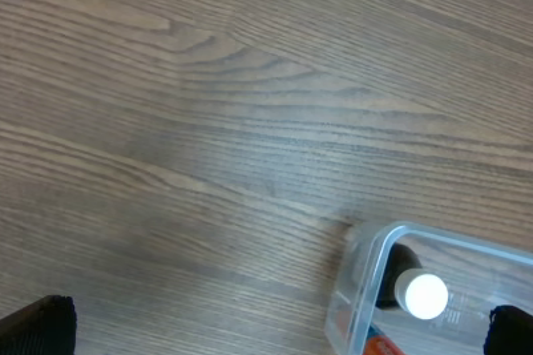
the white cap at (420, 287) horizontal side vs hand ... Right.
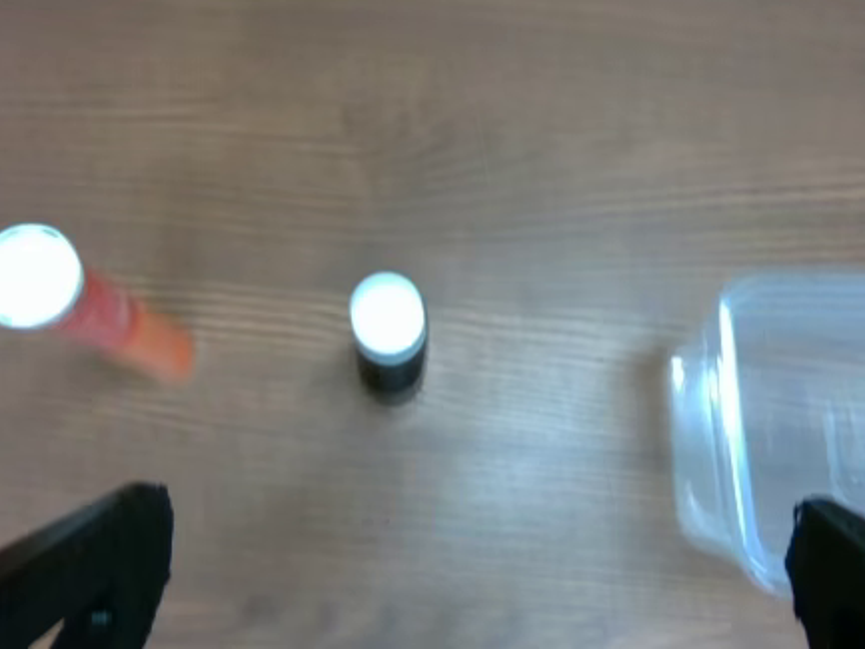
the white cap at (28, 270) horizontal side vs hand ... Left.
